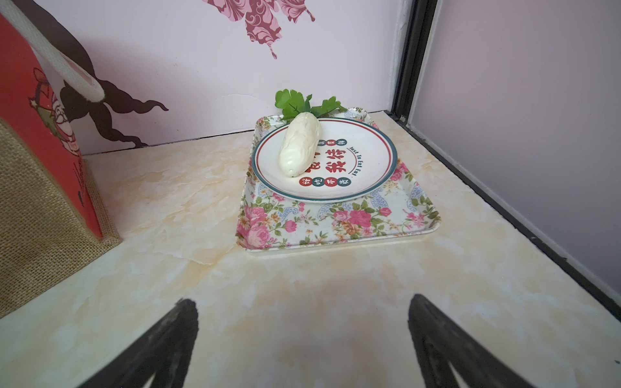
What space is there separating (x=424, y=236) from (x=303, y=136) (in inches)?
7.20

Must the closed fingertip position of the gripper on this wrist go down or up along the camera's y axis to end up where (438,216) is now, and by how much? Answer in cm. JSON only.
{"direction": "up", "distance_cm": 2.1}

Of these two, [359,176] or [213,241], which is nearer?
[213,241]

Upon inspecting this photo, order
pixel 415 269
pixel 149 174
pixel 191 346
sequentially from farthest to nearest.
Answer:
pixel 149 174 → pixel 415 269 → pixel 191 346

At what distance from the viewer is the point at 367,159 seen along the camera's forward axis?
0.32 meters

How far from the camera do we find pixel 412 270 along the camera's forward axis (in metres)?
0.21

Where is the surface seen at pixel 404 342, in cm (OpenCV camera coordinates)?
(7.8, 11.2, 16.6)

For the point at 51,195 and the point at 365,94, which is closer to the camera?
the point at 51,195

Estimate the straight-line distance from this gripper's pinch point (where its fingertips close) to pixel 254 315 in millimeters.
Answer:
114

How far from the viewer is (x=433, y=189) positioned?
27.8cm

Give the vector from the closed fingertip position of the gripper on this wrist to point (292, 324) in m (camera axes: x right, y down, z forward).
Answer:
(-0.009, 0.056, 0.084)

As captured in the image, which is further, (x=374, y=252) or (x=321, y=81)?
(x=321, y=81)

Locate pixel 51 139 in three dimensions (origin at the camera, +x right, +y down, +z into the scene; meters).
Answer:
(-0.256, -0.044, 0.221)

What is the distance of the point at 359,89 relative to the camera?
1.629 ft

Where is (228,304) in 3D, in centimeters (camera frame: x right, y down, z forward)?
(-6.6, 9.9, 19.5)

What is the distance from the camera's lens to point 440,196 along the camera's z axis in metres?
0.27

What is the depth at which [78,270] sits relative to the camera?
0.23 m

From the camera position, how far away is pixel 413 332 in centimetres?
9.4

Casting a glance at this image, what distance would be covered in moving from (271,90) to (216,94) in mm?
113

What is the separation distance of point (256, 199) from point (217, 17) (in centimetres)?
32.3

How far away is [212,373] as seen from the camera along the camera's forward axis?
0.16m

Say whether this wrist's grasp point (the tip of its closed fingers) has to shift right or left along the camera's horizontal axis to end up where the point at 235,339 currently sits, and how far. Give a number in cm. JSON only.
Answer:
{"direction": "left", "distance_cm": 5.5}

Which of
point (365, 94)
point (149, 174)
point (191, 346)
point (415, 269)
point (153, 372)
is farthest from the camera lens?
point (365, 94)

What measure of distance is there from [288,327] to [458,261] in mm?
171

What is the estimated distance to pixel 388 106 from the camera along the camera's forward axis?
1.737 feet

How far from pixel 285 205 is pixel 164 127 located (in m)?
0.34

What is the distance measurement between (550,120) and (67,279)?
0.56m
